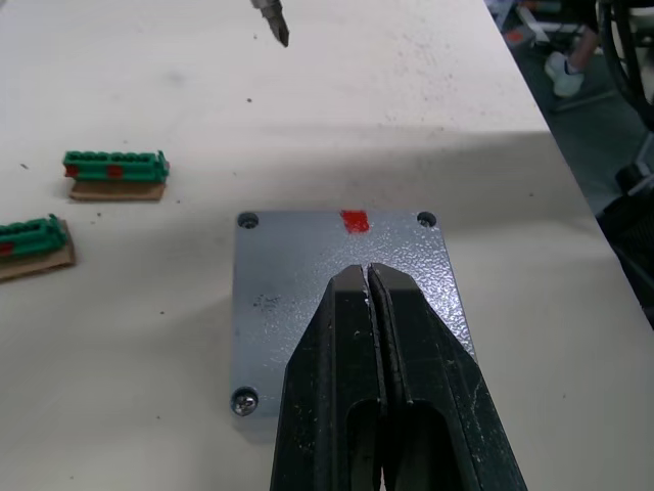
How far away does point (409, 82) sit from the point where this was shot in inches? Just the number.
11.7
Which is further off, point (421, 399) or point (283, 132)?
point (283, 132)
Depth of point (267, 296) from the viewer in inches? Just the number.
5.0
